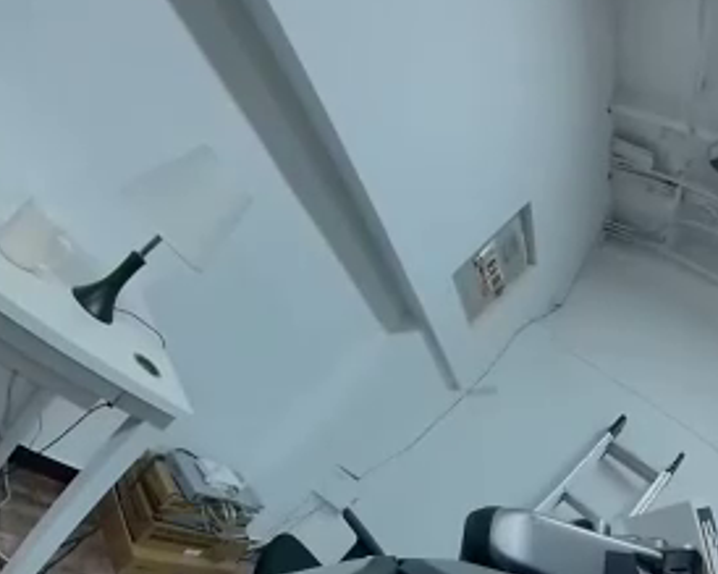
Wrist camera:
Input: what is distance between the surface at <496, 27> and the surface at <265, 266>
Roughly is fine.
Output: Approximately 116 centimetres.
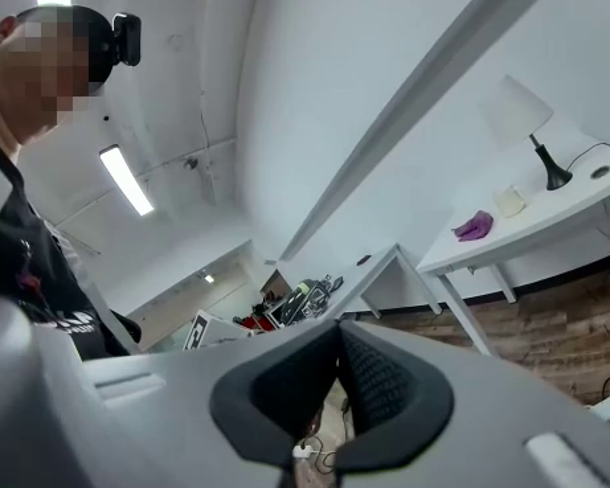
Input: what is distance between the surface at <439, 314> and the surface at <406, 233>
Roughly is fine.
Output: Approximately 78 centimetres.
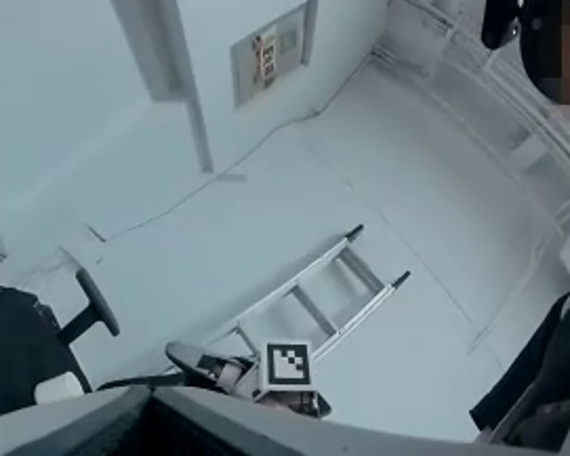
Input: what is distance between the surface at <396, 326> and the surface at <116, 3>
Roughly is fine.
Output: Approximately 197 centimetres.
